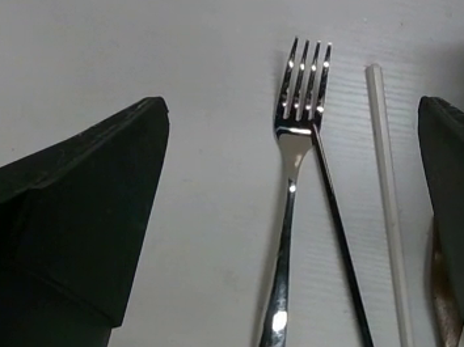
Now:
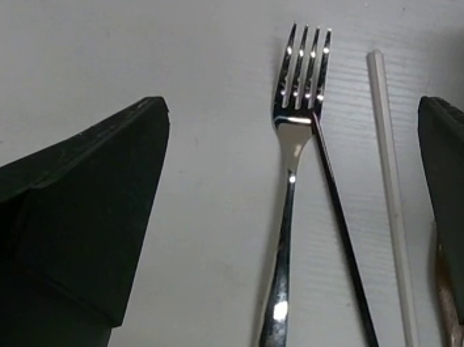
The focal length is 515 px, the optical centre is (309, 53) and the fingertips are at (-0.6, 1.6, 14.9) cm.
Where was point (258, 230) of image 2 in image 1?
[259, 237]
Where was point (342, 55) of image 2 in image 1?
[342, 69]
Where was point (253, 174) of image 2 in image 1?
[254, 183]
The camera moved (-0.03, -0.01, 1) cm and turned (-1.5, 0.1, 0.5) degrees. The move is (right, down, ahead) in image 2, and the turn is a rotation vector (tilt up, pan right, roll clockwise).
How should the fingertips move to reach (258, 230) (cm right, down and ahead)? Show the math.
Same point in image 1: (259, 237)
Lens distortion: small
Without the rotation = (259, 237) rotated by (1.5, -0.1, -0.5) degrees = (260, 222)
Disparity in y = 222 - 230 = -8 px, too small to triangulate
Estimated depth ≈ 26.0 cm
Right of the camera = (x - centre x) × depth / focal length = (258 - 309) × 26.0 / 515 = -2.6 cm
Down from the camera = (y - centre y) × depth / focal length = (230 - 53) × 26.0 / 515 = 8.9 cm
Offset = (right, down, depth) - fingertips = (-2.6, 8.9, 26.0) - (-0.6, 1.6, 14.9) = (-2.0, 7.3, 11.1) cm
Would the fingertips close on that exact spot? no
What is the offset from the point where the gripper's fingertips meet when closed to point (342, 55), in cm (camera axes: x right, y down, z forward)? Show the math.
Same point in image 1: (342, 69)
Lens distortion: small
Without the rotation = (342, 69) rotated by (1.5, -0.1, -0.5) degrees = (341, 55)
Disparity in x = 341 - 342 = -1 px, too small to triangulate
Estimated depth ≈ 28.9 cm
Right of the camera = (x - centre x) × depth / focal length = (342 - 309) × 28.9 / 515 = 1.9 cm
Down from the camera = (y - centre y) × depth / focal length = (55 - 53) × 28.9 / 515 = 0.1 cm
Offset = (right, down, depth) - fingertips = (1.9, 0.1, 28.9) - (-0.6, 1.6, 14.9) = (2.5, -1.5, 14.0) cm
Would the fingertips close on that exact spot? no
